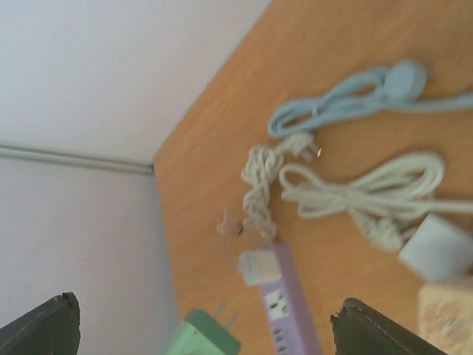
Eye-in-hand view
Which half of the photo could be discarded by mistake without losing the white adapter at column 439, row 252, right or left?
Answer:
left
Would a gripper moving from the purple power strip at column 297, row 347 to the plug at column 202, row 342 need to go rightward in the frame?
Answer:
no
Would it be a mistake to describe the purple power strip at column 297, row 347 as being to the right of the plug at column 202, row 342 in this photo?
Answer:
no
